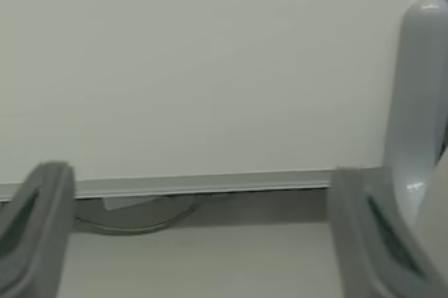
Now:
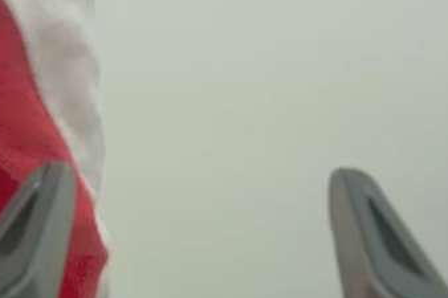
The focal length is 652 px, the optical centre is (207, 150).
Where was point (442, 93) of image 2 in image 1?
out of view
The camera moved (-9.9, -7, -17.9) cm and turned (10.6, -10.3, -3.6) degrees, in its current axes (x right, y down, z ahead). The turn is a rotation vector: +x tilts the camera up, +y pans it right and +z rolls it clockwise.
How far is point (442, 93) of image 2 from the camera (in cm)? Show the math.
Match in image 1: out of view, so can't triangulate
Depth ≈ 62.5 cm
